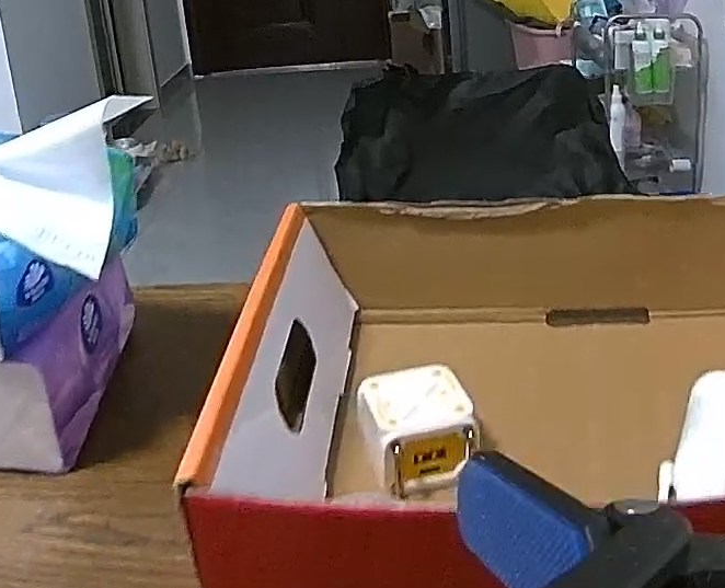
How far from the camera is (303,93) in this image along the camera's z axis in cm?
395.0

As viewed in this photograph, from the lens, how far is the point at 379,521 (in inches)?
8.59

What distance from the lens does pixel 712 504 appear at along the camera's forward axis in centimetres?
21.0

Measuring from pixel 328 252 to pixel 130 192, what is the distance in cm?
10.8

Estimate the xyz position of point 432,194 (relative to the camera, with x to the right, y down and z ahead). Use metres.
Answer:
(0.125, -0.174, 1.438)

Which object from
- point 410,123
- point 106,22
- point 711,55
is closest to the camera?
point 410,123

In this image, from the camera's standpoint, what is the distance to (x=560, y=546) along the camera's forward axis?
10.8 centimetres

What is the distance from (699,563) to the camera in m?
0.091

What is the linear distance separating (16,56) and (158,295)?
2347 mm

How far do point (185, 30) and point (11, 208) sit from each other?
4457 mm

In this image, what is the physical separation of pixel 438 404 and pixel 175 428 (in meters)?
0.128

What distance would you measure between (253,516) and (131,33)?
374.4cm

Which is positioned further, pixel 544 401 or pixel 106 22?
pixel 106 22

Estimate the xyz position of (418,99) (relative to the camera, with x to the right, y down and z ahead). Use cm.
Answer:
(10.7, -34.5, 143.8)

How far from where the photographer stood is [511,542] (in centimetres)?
12.1

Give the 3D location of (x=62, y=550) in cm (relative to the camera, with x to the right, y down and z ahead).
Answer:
(-11.5, 10.3, 29.8)

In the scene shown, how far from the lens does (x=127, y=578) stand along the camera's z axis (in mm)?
285

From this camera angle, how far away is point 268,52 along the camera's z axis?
4.494 meters

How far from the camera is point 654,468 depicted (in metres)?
0.329

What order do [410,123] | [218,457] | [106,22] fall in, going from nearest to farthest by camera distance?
[218,457] → [410,123] → [106,22]

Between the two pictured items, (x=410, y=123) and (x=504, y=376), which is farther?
(x=410, y=123)

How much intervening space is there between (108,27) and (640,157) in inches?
99.26

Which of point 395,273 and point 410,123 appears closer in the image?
point 395,273
